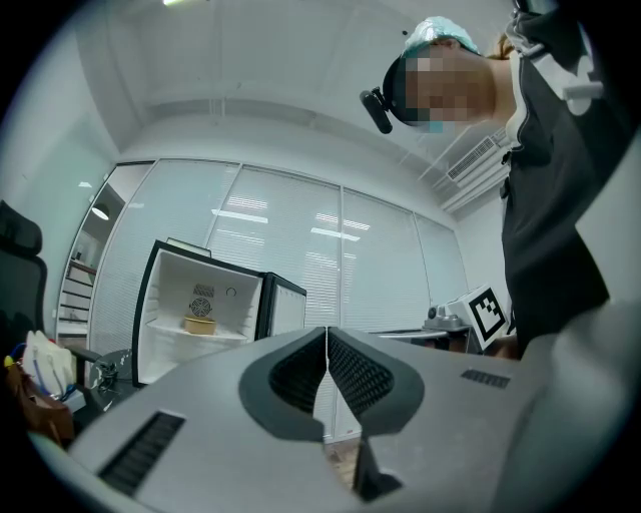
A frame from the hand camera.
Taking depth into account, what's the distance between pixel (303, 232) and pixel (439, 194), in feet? ~9.4 feet
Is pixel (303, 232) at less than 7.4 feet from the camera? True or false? True
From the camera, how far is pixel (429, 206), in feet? ~6.9 feet
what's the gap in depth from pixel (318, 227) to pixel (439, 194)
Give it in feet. ~3.5 feet
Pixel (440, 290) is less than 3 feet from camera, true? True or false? False
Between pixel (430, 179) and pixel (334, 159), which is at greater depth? Pixel (430, 179)
